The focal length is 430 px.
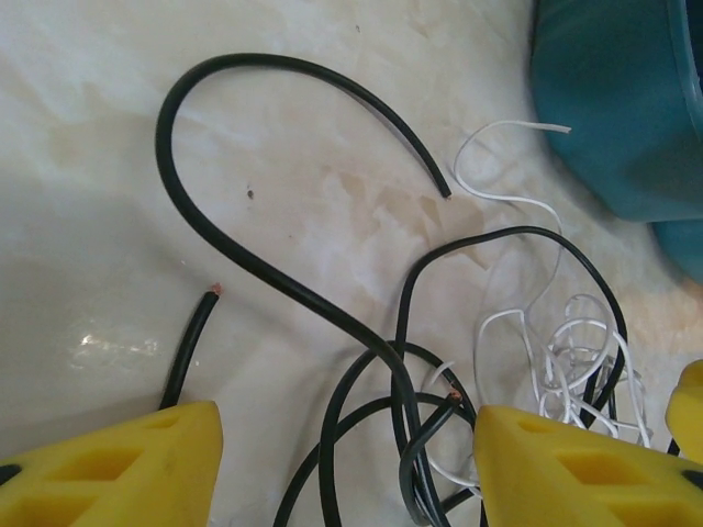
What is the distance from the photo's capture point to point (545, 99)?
20.3 cm

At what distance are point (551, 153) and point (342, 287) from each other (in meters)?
0.159

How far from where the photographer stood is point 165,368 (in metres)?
0.096

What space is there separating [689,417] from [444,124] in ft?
0.408

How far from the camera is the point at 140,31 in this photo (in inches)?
3.90

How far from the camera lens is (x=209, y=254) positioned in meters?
0.105

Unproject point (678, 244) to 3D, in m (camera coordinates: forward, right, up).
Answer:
(0.302, 0.236, 0.016)

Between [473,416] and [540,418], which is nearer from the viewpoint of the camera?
[540,418]

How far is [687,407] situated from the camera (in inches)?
4.81

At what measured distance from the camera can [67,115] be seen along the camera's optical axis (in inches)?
3.48

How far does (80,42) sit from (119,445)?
8.2 cm

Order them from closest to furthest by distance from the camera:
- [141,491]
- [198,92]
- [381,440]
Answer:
[141,491]
[198,92]
[381,440]

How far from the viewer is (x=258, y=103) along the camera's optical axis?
117 mm

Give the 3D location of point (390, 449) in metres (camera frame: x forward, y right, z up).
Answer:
(0.136, 0.015, -0.058)

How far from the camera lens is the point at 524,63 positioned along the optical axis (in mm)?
215

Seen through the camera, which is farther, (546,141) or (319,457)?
(546,141)
